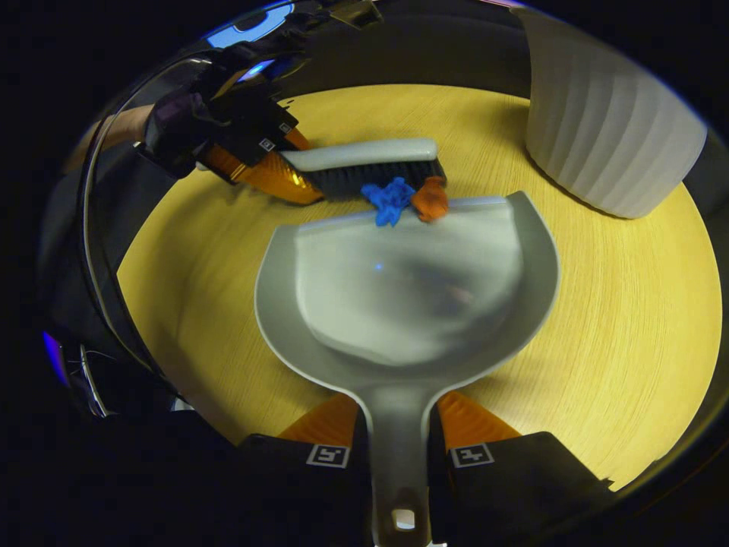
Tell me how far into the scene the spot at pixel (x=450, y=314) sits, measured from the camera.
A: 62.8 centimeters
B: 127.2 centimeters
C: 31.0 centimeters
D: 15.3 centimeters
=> D
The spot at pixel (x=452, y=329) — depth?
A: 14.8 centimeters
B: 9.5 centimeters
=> A
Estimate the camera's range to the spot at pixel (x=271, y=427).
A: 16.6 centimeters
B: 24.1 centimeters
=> A
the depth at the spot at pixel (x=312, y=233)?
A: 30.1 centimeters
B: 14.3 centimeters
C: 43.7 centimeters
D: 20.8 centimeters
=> D
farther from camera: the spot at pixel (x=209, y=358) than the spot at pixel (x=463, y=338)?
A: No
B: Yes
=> B
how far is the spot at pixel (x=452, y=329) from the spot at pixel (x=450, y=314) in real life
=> 1.2 centimeters
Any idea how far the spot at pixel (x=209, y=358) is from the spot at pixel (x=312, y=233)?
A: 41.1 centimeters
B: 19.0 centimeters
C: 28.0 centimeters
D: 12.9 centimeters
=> B
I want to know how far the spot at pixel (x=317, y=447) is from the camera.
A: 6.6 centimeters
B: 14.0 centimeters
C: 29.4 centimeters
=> A
